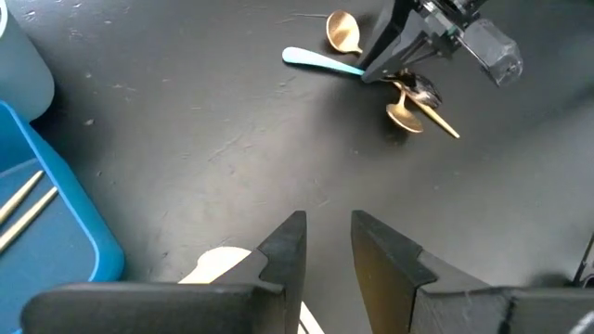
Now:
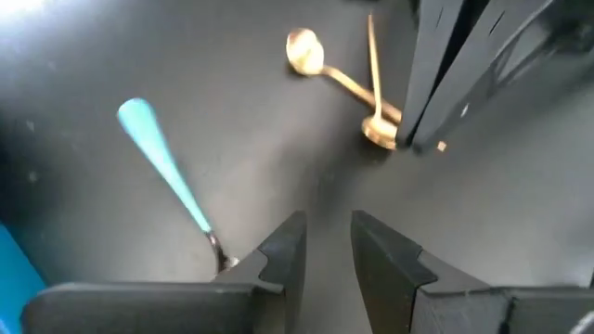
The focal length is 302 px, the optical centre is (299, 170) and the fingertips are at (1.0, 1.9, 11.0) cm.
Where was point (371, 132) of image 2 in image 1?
[396, 116]
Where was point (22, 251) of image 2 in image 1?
[78, 186]
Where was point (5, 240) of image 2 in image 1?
[66, 173]
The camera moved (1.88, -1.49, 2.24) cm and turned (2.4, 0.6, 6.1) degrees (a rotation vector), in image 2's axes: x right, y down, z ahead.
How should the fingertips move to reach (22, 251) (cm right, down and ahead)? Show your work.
In image 1: (78, 186)
Lens distortion: small
With the camera's turn undone = (78, 186) rotated by (-2.4, -0.6, -6.1) degrees = (76, 223)
Parallax in x = 76 − 22 = 54 px
Pixels from centre = 76 − 299 = -223 px
Depth = (focal length × move right − pixels from centre × move ahead) ÷ parallax = (302 × 1.88 − (-223) × 2.24) ÷ 54 = (567.76 − (-499.52)) ÷ 54 = 1067.28 ÷ 54 = 19.8 cm
Right of the camera ≈ -18.4 cm
Down from the camera ≈ 5.4 cm
From the fingertips = (right, down, depth) − fingertips = (-18.4, 5.4, 19.8) − (1.0, 1.9, 11.0) = (-19.4, 3.5, 8.8) cm
Between the fingers? no
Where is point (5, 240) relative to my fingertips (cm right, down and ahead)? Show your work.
In image 1: (66, 173)
Lens distortion: small
With the camera's turn undone = (66, 173) rotated by (-2.4, -0.6, -6.1) degrees = (63, 211)
Parallax in x = 63 − 5 = 58 px
Pixels from centre = 63 − 299 = -236 px
Depth = (focal length × move right − pixels from centre × move ahead) ÷ parallax = (302 × 1.88 − (-236) × 2.24) ÷ 58 = (567.76 − (-528.64)) ÷ 58 = 1096.4 ÷ 58 = 18.9 cm
Right of the camera ≈ -18.7 cm
Down from the camera ≈ 4.5 cm
From the fingertips = (right, down, depth) − fingertips = (-18.7, 4.5, 18.9) − (1.0, 1.9, 11.0) = (-19.7, 2.6, 7.9) cm
Between the fingers? no
